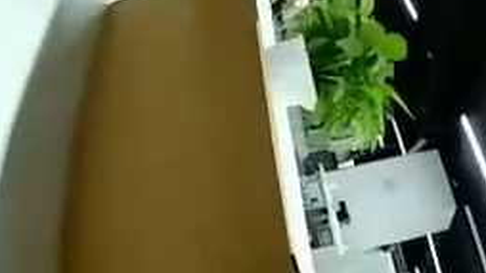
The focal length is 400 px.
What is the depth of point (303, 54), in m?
0.824
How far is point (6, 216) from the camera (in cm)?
13.6
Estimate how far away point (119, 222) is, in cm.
16.6
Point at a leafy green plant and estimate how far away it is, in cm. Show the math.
Pixel: (354, 52)
Edge pixels: (314, 74), (404, 55)
Size in pixels = sqrt((404 - 314)^2 + (74 - 55)^2) = 92 px
Physical size ≈ 19.3 cm
Depth = focal length * physical size / size in pixels = 400 * 19.3 / 92 = 83.9 cm
